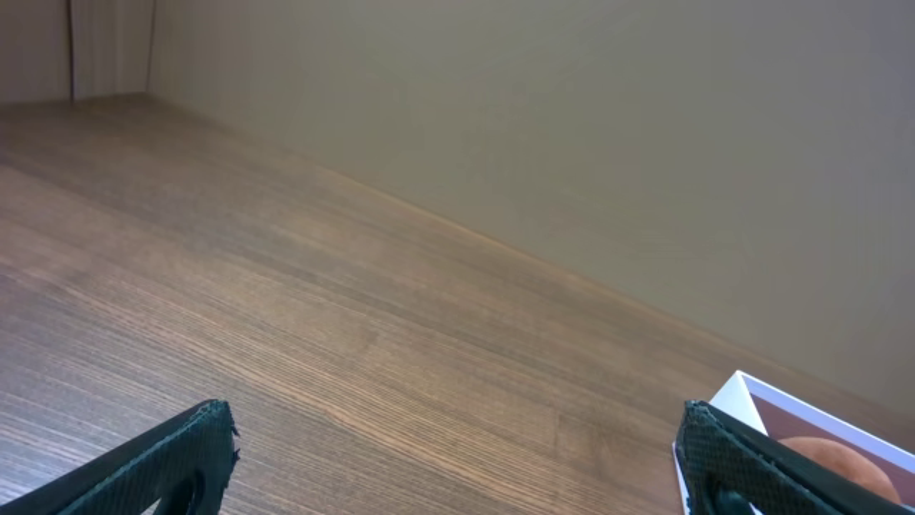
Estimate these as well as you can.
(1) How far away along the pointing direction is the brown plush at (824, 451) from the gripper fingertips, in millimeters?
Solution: Roughly 164 millimeters
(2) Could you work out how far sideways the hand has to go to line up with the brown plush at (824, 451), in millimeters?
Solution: Right 262 millimeters
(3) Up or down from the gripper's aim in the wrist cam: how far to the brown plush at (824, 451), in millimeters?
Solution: Down 196 millimeters
